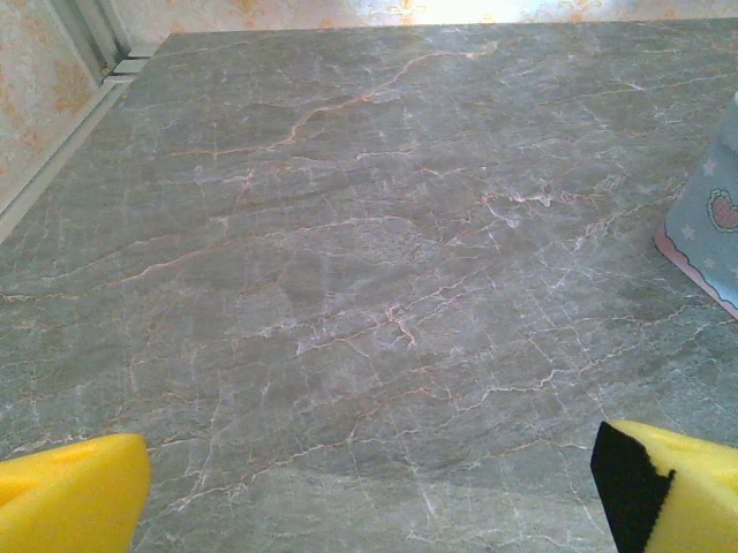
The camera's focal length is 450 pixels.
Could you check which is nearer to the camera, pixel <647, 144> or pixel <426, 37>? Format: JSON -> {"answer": "pixel <647, 144>"}
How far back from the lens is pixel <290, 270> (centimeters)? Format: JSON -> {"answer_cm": 22.4}
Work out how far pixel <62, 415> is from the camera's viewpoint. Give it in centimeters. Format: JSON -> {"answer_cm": 18.4}
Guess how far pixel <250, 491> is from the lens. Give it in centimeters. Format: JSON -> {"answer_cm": 16.1}
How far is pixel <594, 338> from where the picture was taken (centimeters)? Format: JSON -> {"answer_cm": 18.9}
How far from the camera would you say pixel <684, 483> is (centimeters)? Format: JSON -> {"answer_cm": 6.7}
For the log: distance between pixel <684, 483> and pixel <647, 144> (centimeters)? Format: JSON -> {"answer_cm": 25.5}
